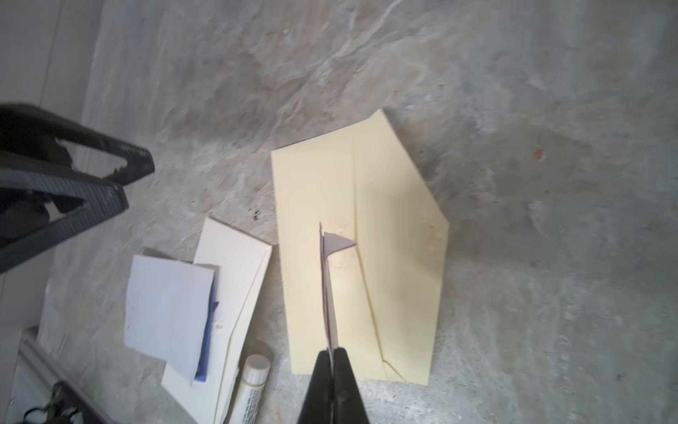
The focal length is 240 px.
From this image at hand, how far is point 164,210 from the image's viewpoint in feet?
1.160

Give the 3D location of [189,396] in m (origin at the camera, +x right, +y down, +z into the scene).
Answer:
(-0.172, 0.197, 0.297)

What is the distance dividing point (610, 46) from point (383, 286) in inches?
8.74

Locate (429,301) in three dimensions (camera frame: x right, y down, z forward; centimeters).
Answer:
(8.3, 5.5, 19.2)

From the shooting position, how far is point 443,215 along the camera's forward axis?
195 mm

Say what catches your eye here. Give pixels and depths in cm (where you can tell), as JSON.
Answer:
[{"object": "yellow envelope", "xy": [396, 257], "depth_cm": 20.5}, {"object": "letter", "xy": [327, 293]}]

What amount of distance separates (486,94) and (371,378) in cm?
23.9

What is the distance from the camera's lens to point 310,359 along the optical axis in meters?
0.231

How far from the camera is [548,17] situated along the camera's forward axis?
0.179 meters

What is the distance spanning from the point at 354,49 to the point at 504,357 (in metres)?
0.288

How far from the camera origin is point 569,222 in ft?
0.536

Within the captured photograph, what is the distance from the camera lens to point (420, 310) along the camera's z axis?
7.63 inches

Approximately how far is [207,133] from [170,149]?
78 mm

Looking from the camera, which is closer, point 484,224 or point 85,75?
point 484,224

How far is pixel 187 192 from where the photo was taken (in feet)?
1.099

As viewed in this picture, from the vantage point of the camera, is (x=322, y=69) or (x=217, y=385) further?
(x=217, y=385)

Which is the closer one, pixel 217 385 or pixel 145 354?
pixel 217 385

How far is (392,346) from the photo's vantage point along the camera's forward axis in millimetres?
200
